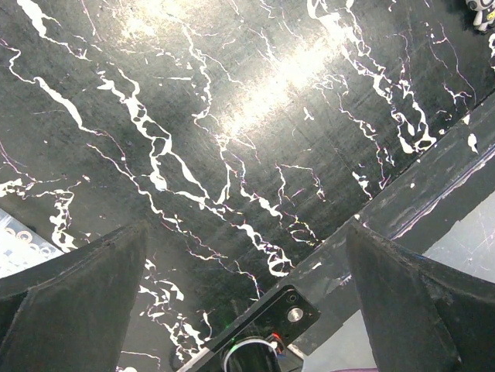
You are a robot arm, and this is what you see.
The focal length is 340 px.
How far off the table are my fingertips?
0.185 m
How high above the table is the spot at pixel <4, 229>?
0.016 m
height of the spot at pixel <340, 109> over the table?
0.000 m
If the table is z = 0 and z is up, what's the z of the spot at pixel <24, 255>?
0.017 m
